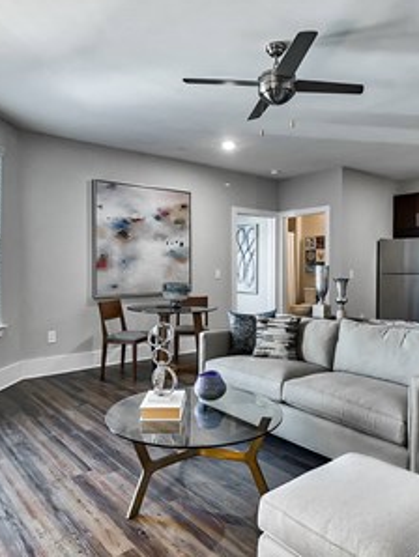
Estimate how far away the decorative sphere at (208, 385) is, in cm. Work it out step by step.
Endpoints: (194, 387), (227, 387)
Real size ≈ 18.2 cm
Size in pixels = 227 - 194 = 33 px
Focal length ≈ 430 px
Depth = focal length × real size / size in pixels = 430 × 18.2 / 33 = 237.2 cm
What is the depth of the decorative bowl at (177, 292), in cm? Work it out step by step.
Endpoints: (161, 291), (190, 291)
Real size ≈ 29.8 cm
Size in pixels = 190 - 161 = 29 px
Depth = focal length × real size / size in pixels = 430 × 29.8 / 29 = 441.9 cm
